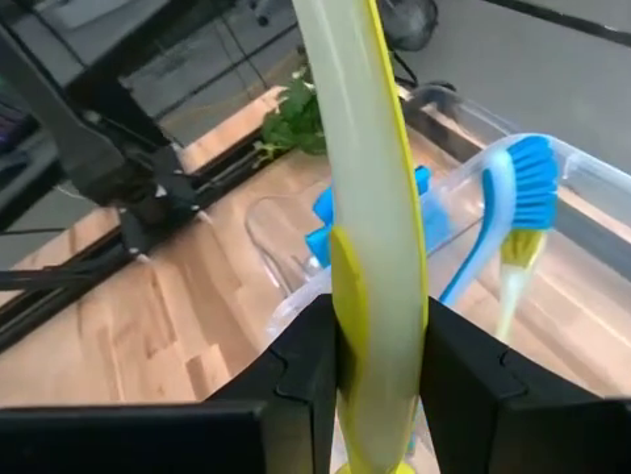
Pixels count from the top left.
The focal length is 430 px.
Prompt: 400 centimetres — is the spot at pixel x=433, y=21 closer than that to the camera? Reply YES or NO.
Response: YES

Prompt: Between the spot at pixel x=358, y=36 and the spot at pixel x=533, y=387, what's the distance? Give it in centimetres. Answer in a sentence.
Response: The spot at pixel x=358, y=36 and the spot at pixel x=533, y=387 sit about 6.5 centimetres from each other.

Prompt: Checking: how far is the spot at pixel x=1, y=348 from my camera right now? Give it in centimetres. Answer in a sentence.
Response: In camera coordinates, the spot at pixel x=1, y=348 has a depth of 64.7 centimetres.

Prompt: What's the distance from my viewpoint to the spot at pixel x=200, y=277? Give it in centimetres. Answer in a sentence.
Response: Looking through the camera, the spot at pixel x=200, y=277 is about 57.6 centimetres away.

Prompt: Let me know the depth of the spot at pixel x=358, y=36. Give it in centimetres. Answer in a sentence.
Response: The spot at pixel x=358, y=36 lies at roughly 7.6 centimetres from the camera.

